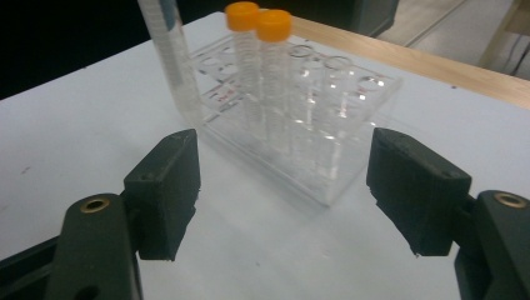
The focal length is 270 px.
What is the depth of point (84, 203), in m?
0.067
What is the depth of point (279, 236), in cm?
19.2
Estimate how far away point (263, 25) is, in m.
0.153
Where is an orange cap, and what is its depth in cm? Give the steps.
Location: (244, 24)
Opposite edges: (226, 16), (258, 16)
Apparent size = 258 - 226 = 32 px
Actual size ~ 1.9 cm
Distance from the camera = focal length * actual size / apparent size = 270 * 1.9 / 32 = 16.0 cm
